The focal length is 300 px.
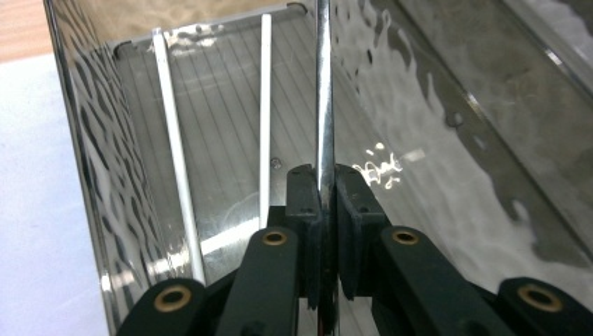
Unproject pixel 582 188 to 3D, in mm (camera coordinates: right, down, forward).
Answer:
(143, 10, 151)

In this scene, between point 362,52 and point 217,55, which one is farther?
point 217,55

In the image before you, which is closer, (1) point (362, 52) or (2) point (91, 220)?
(2) point (91, 220)

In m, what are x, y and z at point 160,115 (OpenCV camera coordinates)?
(-0.087, -0.034, 0.194)

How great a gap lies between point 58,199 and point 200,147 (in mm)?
83

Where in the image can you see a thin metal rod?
(322,84)

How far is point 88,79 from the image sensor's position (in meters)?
0.139

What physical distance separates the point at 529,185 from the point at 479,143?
26 millimetres

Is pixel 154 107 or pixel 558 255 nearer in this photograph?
pixel 558 255

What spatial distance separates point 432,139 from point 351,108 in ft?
0.219

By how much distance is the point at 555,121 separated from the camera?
0.151 m

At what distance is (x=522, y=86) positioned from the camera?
161 millimetres

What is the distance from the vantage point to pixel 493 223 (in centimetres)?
14.0

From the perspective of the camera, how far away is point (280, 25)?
0.776 ft

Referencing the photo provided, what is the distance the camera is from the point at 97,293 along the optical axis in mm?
153

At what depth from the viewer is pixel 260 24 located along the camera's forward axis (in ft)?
0.771

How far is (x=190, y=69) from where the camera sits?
21.1 cm

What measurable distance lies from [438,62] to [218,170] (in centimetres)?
13.0
